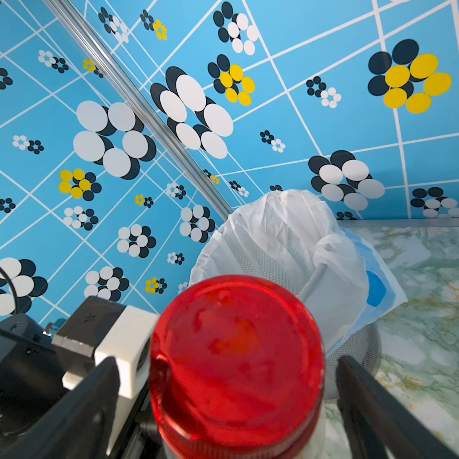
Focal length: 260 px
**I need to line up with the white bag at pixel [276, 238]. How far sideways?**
98 millimetres right

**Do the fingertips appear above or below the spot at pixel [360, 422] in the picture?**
above

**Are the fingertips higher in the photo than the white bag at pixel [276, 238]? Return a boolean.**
false

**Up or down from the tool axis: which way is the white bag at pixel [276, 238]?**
down

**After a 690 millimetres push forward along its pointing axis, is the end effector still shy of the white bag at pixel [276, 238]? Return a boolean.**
false

